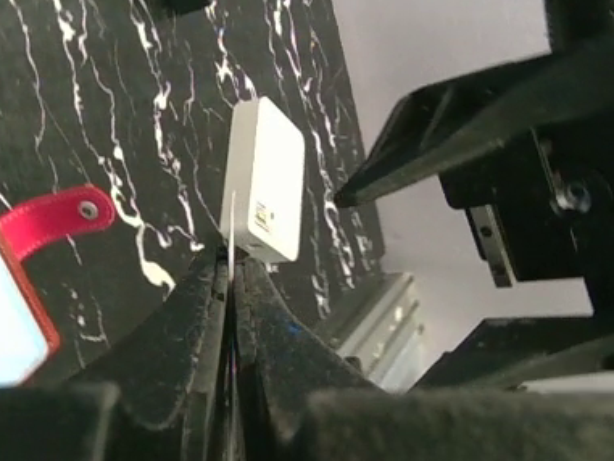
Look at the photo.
Q: how far is the surface at (x=398, y=377) from the surface at (x=268, y=57) in real life
Report lengths in centimetres. Answer in JSON.
A: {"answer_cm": 35.6}
Q: Which one is closer to the lens, the surface at (x=211, y=141) or the surface at (x=268, y=57), in this image? Answer in JSON.
A: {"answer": "surface at (x=211, y=141)"}
Q: Which one is more distant from the lens: the surface at (x=524, y=374) or the surface at (x=311, y=195)? Answer in JSON.
A: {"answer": "surface at (x=311, y=195)"}
